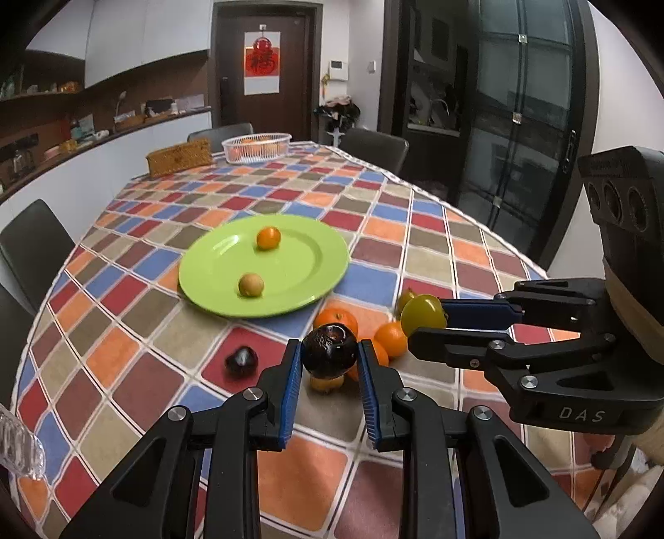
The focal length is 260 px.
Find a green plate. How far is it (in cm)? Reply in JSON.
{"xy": [298, 272], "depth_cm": 30.9}
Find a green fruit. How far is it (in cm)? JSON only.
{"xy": [423, 311], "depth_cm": 13.1}
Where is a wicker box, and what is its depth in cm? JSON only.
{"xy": [192, 154], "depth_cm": 74.8}
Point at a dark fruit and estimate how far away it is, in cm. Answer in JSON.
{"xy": [330, 347], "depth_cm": 10.8}
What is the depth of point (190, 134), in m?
1.007
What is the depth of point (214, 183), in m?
0.611
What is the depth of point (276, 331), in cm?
24.3
